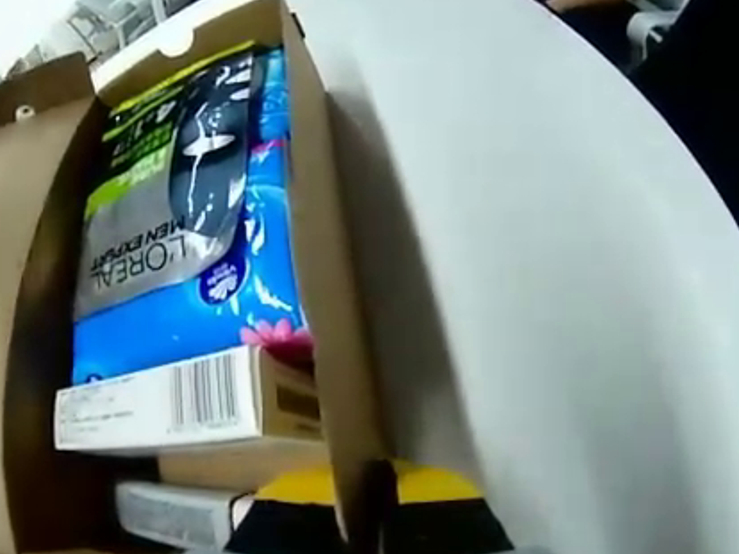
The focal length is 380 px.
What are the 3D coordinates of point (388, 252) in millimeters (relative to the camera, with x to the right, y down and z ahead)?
(9, -12, 187)

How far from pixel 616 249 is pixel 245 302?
0.17 meters

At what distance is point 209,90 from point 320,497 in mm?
207

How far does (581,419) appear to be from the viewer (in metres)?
0.13

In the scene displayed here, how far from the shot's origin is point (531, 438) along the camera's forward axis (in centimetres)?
13.5

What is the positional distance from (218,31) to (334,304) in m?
0.20

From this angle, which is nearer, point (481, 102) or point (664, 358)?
point (664, 358)

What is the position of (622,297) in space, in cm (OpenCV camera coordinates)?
(12.0, 0.8, 14.9)

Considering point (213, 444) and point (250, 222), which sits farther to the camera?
point (250, 222)

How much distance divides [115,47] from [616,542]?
4630mm

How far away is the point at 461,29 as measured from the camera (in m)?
0.26

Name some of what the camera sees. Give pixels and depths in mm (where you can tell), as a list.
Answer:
- brown cardboard shoe box (331, 222)
- white barcoded carton (165, 395): 115 mm

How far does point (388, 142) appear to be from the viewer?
21.9 centimetres

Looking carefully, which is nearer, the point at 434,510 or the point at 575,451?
the point at 434,510

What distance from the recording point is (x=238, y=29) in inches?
7.71

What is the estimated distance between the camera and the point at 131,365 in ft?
0.45

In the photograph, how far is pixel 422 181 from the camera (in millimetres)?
200

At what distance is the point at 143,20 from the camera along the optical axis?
63.27 inches
